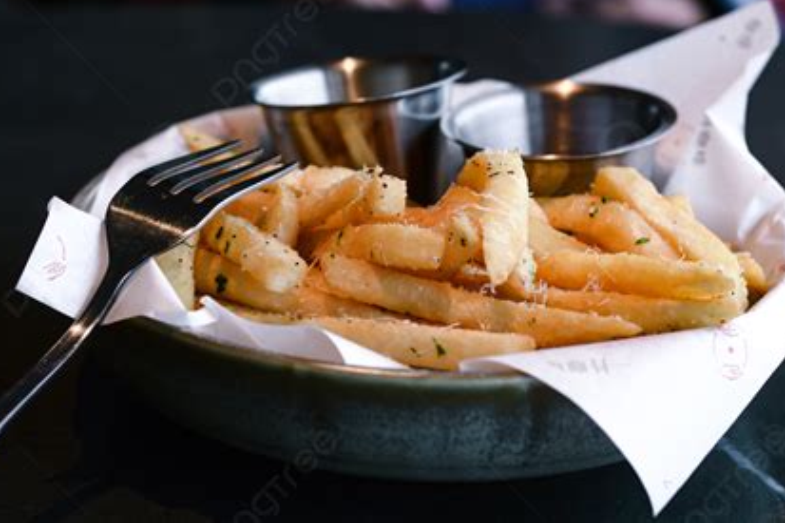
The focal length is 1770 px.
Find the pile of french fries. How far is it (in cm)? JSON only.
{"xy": [464, 259], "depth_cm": 45.0}
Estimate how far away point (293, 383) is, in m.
0.424
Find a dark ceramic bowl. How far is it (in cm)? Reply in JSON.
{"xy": [358, 411], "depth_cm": 42.2}
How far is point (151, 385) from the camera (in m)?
0.450
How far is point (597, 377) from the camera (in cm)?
42.3
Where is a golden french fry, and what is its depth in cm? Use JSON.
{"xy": [464, 307], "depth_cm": 45.0}
